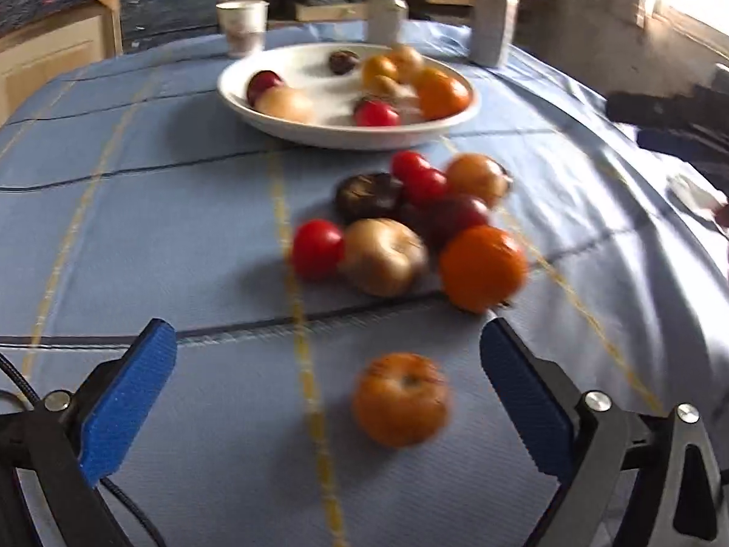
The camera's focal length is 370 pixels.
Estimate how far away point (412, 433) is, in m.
0.114
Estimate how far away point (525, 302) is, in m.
0.187
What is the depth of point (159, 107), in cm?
38.4
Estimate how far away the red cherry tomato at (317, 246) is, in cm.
19.7
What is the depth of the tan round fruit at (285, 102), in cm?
31.5
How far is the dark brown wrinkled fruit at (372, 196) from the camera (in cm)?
23.2
